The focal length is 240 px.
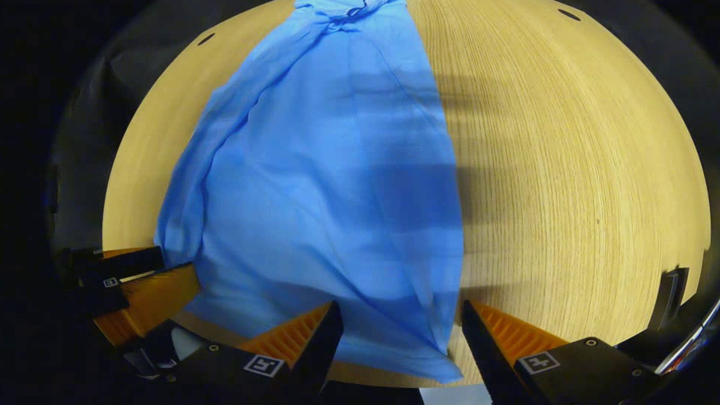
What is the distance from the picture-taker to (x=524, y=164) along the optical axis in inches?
5.24

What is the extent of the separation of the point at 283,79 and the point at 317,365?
0.248 metres

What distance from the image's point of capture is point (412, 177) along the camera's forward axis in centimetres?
14.3

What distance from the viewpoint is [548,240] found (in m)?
0.117

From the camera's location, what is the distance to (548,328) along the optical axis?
0.102 meters

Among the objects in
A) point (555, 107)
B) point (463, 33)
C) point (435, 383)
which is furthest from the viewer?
point (463, 33)

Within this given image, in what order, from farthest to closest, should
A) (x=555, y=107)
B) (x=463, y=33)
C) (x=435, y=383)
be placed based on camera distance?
(x=463, y=33) → (x=555, y=107) → (x=435, y=383)

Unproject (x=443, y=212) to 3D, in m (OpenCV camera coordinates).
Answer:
(0.050, 0.007, 0.135)

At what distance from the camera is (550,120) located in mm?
134

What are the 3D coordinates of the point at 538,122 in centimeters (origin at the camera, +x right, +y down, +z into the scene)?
(13.5, -7.3, 13.6)

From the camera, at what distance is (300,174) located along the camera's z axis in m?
0.159

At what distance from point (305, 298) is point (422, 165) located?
125 millimetres

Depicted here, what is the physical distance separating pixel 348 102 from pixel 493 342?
198mm

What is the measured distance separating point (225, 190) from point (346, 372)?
0.594 feet

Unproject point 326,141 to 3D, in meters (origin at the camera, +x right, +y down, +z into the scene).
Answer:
(-0.025, -0.048, 0.161)

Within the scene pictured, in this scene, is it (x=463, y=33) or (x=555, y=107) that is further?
(x=463, y=33)

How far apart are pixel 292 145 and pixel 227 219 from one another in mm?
82

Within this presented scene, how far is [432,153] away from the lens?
14.6 centimetres

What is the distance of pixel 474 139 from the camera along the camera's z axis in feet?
0.479

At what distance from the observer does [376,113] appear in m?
0.161

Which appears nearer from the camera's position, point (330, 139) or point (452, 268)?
point (452, 268)

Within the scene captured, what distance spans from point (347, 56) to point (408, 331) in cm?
25.8

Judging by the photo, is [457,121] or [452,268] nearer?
[452,268]
